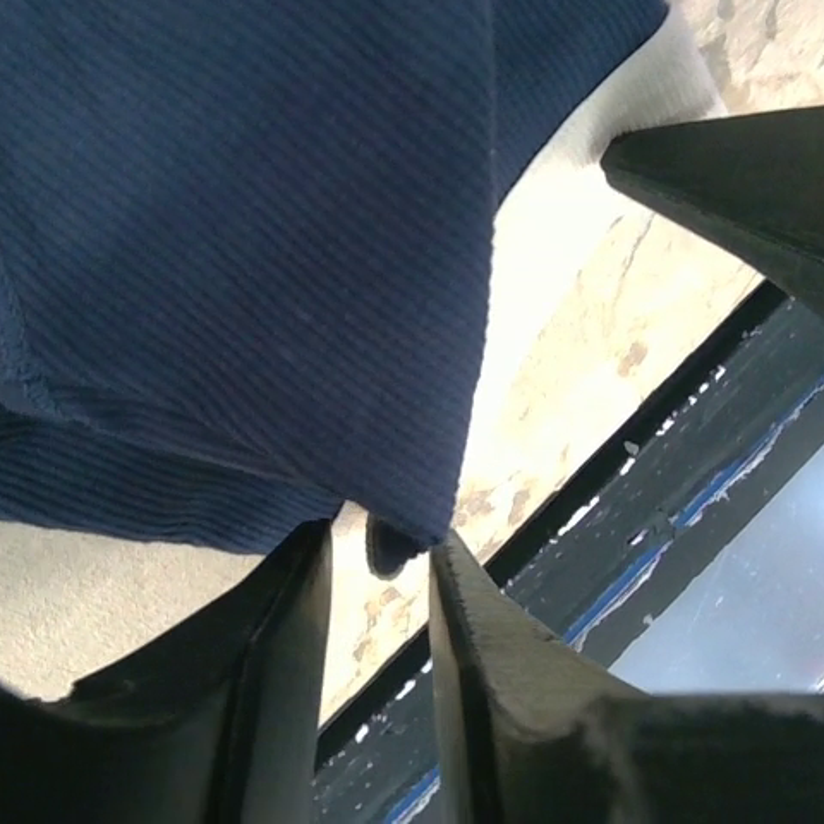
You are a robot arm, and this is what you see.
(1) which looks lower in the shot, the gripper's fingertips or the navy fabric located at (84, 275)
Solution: The gripper's fingertips.
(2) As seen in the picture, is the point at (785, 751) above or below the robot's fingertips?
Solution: Below.
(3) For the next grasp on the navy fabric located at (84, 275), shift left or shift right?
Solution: Left.
